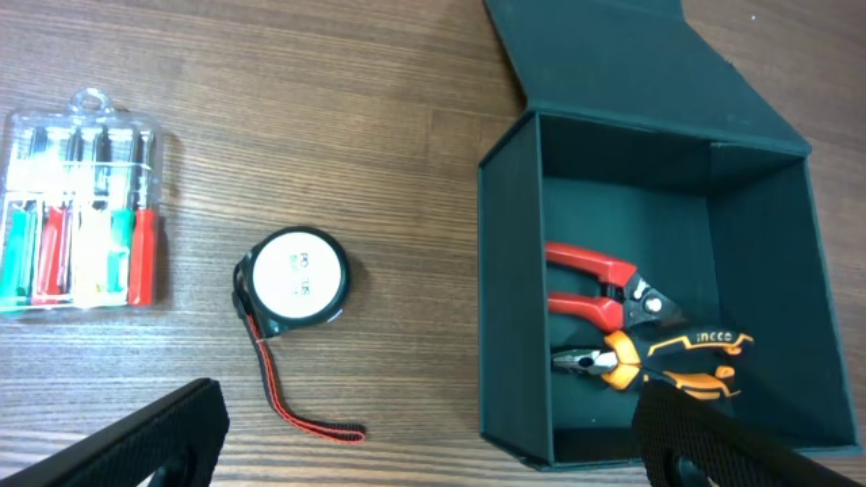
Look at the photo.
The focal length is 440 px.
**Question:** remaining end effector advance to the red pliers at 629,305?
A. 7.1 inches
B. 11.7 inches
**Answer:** A

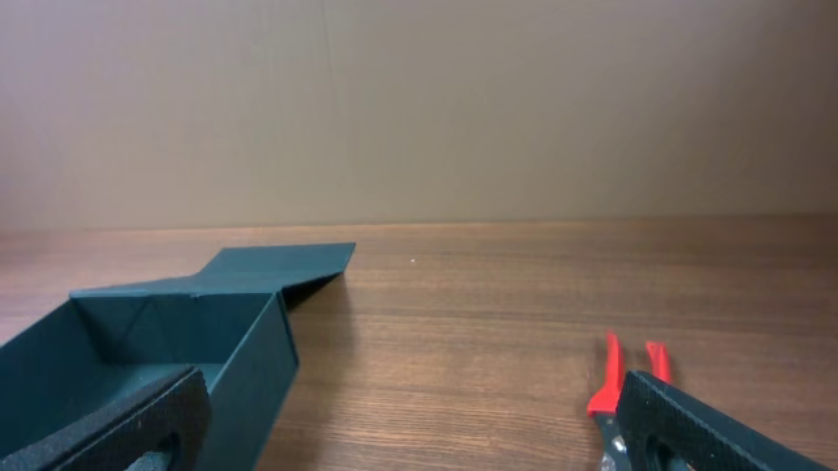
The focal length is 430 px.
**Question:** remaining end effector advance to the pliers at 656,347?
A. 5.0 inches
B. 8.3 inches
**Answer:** B

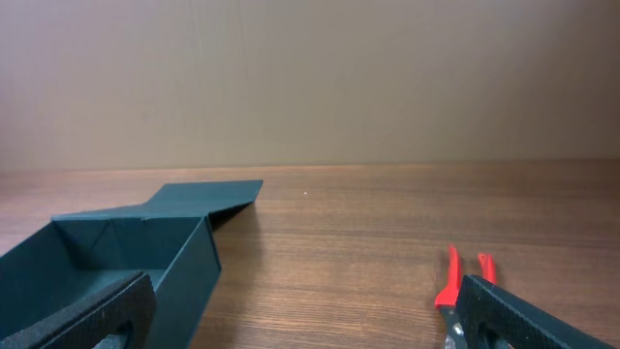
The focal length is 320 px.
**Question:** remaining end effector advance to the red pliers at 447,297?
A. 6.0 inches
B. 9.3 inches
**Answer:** A

